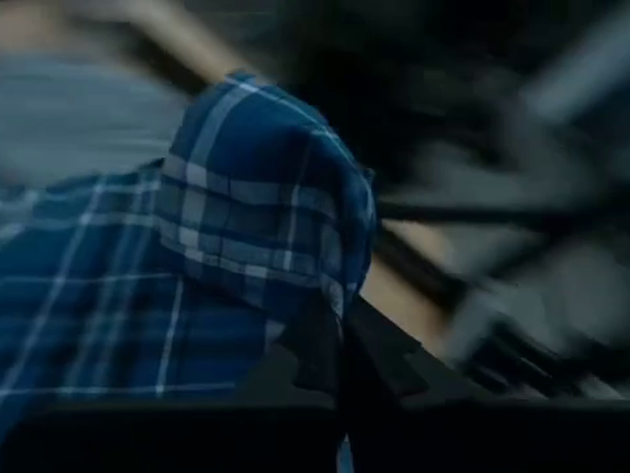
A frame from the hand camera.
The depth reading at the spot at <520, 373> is 0.710 metres.
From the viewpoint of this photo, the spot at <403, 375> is 0.065 metres away.
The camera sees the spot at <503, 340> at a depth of 0.688 metres.
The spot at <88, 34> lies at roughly 0.543 metres from the camera.
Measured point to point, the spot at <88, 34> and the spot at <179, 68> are 0.121 metres apart.
